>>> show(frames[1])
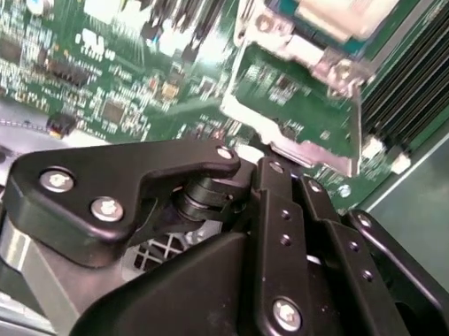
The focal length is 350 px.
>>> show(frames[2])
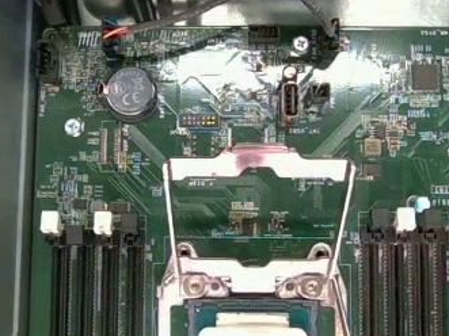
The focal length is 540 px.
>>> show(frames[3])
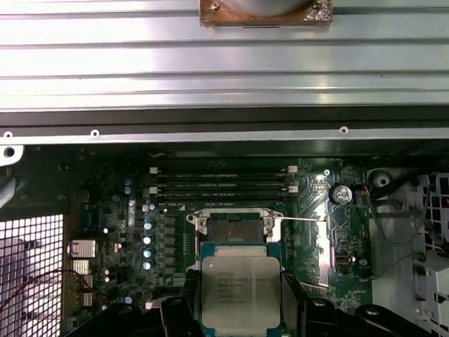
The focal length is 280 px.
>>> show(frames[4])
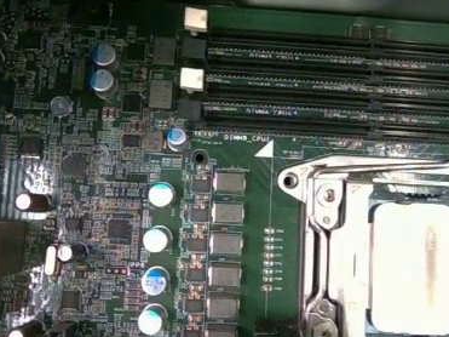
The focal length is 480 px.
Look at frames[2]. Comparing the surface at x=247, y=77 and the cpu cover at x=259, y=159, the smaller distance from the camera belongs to the cpu cover at x=259, y=159.
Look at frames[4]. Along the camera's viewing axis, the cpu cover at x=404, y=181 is 17 centimeters out.
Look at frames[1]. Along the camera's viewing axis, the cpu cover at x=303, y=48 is 16 centimeters out.
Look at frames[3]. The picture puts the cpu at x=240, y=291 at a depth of 15 centimeters.
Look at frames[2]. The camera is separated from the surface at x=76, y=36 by 23 centimeters.
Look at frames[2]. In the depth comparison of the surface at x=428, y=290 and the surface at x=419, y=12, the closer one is the surface at x=428, y=290.
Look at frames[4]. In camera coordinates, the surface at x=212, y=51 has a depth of 17 centimeters.
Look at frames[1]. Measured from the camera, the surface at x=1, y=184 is 23 centimeters away.
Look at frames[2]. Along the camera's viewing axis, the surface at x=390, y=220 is 21 centimeters out.
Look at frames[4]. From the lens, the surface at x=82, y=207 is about 17 centimeters away.
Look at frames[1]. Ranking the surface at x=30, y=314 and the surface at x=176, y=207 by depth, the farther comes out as the surface at x=30, y=314.
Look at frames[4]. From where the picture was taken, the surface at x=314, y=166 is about 17 centimeters away.
